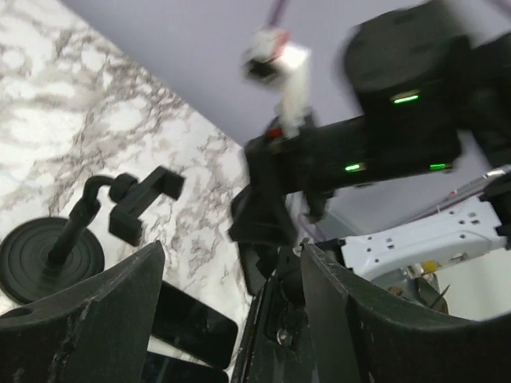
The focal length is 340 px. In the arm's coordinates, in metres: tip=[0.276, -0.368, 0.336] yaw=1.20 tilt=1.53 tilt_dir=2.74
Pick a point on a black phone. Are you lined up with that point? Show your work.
Black phone: pixel (185, 324)
Going straight down, the gripper lands at: (71, 371)
Error right in the picture ≈ 0.124 m
Error up in the picture ≈ 0.073 m
Picture right, in the arm's axes = (cos(yaw), sin(yaw)) = (cos(1.20), sin(1.20)) = (0.362, 0.932)
Picture up, in the arm's axes = (-sin(yaw), cos(yaw)) = (-0.932, 0.362)
Move = error right × picture right + error up × picture up = 0.124 × (0.362, 0.932) + 0.073 × (-0.932, 0.362) = (-0.023, 0.142) m
New position = tip + move = (0.276, -0.368) + (-0.023, 0.142) = (0.253, -0.226) m
Length of the move = √((-0.023)² + 0.142²) = 0.144 m
Lined up (within 0.02 m)? 0.144 ≥ 0.02, so no
